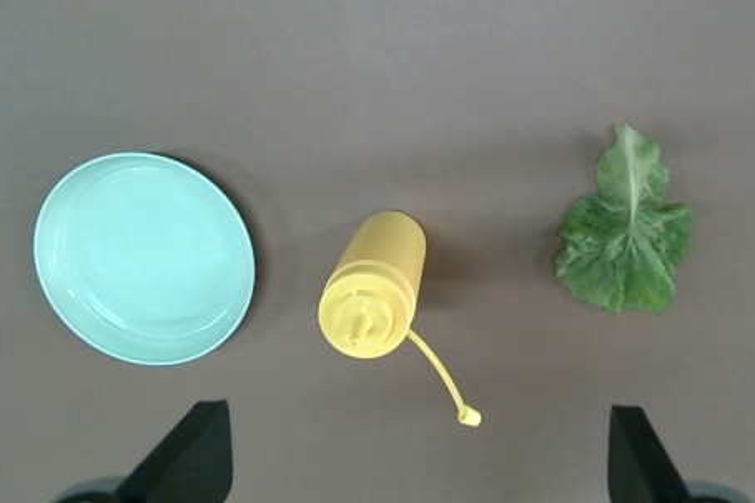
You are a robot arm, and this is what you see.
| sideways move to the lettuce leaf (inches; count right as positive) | +6 |
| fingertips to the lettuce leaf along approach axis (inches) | 16 |
